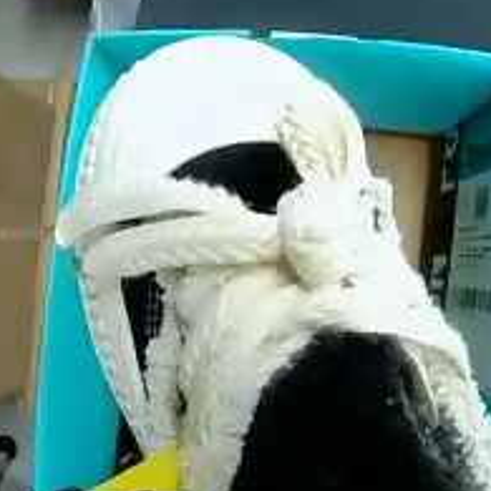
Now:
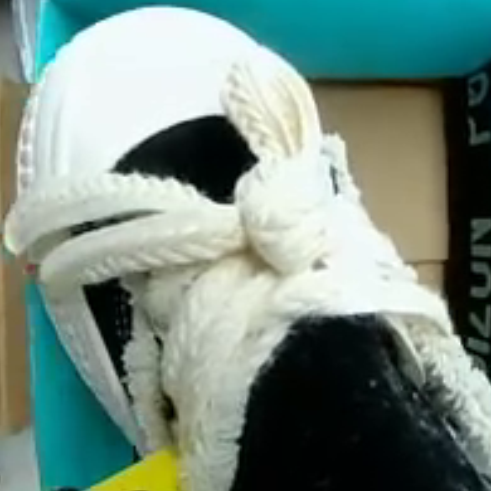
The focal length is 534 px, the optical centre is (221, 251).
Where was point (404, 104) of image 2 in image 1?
[396, 151]
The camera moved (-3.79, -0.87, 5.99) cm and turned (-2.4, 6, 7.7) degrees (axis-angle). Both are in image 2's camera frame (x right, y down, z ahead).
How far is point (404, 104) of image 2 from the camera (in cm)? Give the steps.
In image 1: (396, 151)
Lens distortion: too large to triangulate
Depth by eye ≈ 29.3 cm
